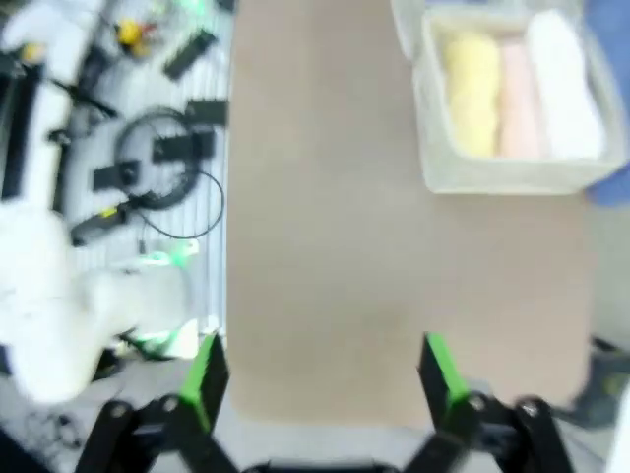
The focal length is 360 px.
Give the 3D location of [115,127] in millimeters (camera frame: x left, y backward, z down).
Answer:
(488, -748, -286)

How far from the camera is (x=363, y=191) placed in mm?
523

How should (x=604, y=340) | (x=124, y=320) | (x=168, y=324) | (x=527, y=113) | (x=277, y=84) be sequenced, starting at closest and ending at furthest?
(x=527, y=113)
(x=124, y=320)
(x=277, y=84)
(x=168, y=324)
(x=604, y=340)

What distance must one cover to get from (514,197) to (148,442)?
555 millimetres

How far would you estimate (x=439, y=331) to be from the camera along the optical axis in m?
0.495

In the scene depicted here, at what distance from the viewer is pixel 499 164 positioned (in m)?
0.372

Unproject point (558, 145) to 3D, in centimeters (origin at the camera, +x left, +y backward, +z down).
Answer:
(-31.6, -37.7, -12.9)

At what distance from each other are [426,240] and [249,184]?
0.928 feet

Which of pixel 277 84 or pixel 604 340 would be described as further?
pixel 604 340

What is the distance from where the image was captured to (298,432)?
1.393 metres

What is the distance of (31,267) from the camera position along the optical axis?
32.1cm

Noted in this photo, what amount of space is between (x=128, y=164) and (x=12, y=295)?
49.6 cm

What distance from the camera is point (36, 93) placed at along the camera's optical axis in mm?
717

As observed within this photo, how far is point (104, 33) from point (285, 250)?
2.862 ft

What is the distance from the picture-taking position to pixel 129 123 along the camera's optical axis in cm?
71.3

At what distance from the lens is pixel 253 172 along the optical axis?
547 mm

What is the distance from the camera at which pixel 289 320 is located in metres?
0.524

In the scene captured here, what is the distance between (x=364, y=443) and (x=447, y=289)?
1.161 meters

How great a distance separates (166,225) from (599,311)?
1765 millimetres

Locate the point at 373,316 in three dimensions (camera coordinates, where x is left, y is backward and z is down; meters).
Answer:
(-0.085, -0.509, 0.105)

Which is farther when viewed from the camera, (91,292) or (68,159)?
(68,159)

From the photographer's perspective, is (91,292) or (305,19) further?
(305,19)

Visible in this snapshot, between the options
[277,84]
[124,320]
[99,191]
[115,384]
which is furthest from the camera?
[115,384]
